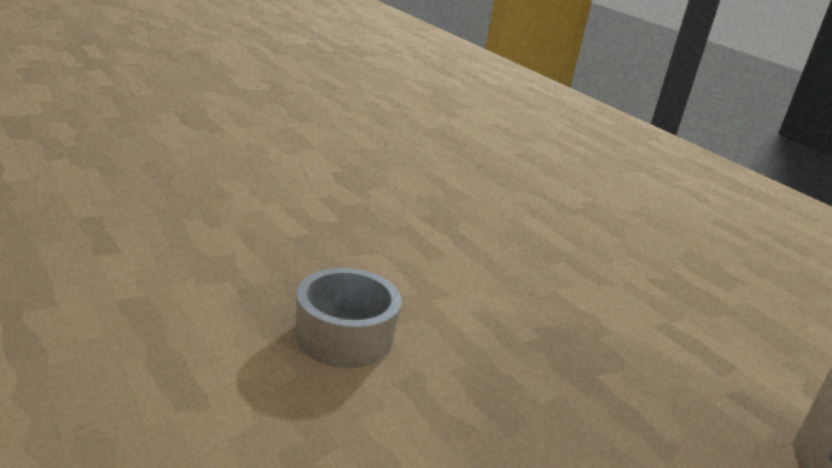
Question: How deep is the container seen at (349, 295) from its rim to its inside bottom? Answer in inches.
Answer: 0.6 inches

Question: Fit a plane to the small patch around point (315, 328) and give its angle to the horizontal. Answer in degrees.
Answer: 87 deg

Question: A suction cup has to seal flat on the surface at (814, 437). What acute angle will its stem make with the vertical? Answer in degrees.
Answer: 90 deg

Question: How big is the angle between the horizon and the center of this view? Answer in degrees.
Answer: 28 deg

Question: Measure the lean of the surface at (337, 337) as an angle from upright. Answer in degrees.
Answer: 3 deg

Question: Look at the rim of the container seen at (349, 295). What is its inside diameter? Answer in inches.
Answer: 1.2 inches

